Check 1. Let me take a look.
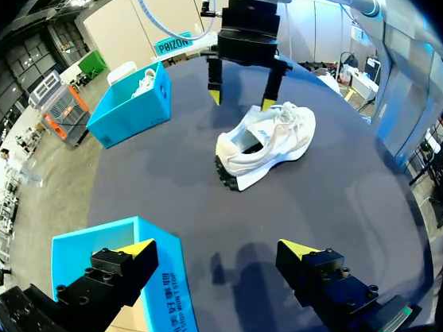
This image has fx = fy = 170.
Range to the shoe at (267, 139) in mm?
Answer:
~316 millimeters
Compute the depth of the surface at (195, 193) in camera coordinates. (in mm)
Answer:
~375 millimeters
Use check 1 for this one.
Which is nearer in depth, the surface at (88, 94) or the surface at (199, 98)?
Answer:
the surface at (199, 98)
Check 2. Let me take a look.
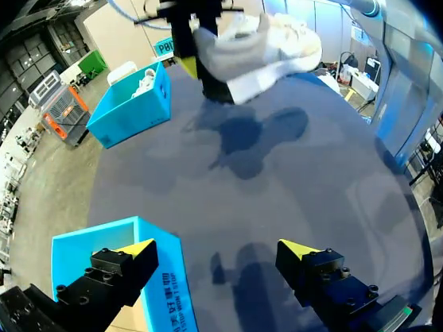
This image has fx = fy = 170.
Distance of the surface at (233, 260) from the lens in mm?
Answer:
~276 millimeters
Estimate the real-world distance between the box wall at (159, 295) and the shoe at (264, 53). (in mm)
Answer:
~358 millimeters
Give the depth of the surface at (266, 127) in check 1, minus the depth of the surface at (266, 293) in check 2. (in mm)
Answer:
102 millimeters
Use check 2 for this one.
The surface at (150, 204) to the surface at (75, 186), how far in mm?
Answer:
~2322 millimeters
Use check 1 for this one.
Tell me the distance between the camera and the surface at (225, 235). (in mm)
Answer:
~307 millimeters
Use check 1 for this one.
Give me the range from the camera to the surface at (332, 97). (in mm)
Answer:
~486 millimeters
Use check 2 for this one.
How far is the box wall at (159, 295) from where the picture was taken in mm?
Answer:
~167 millimeters
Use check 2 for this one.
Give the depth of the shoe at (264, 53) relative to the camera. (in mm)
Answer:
~184 millimeters
